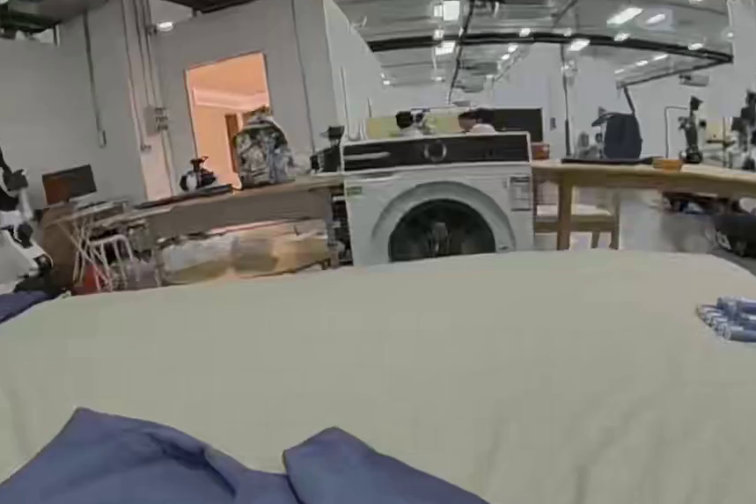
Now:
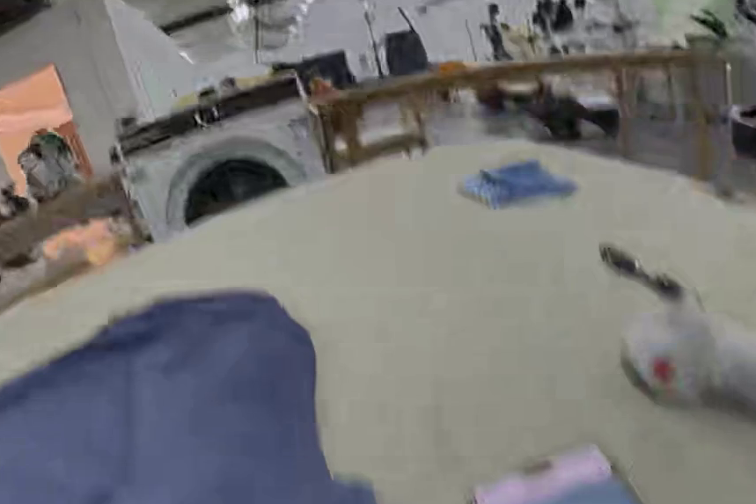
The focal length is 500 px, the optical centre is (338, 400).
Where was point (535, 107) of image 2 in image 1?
[718, 216]
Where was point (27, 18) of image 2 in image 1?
[245, 2]
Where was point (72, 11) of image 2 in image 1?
[289, 7]
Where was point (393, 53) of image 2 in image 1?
[611, 133]
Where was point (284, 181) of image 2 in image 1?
[492, 237]
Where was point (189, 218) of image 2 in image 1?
[394, 249]
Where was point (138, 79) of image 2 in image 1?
[341, 89]
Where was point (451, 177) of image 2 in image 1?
[686, 295]
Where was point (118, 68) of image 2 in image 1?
[324, 73]
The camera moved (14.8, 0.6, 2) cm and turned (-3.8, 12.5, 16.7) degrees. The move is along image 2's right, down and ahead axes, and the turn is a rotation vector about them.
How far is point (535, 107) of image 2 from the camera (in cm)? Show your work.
Match in image 1: (718, 216)
Lens distortion: too large to triangulate
Estimated depth ~ 356.5 cm
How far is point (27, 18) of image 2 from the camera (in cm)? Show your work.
Match in image 1: (245, 2)
Lens distortion: too large to triangulate
Estimated depth ~ 423.8 cm
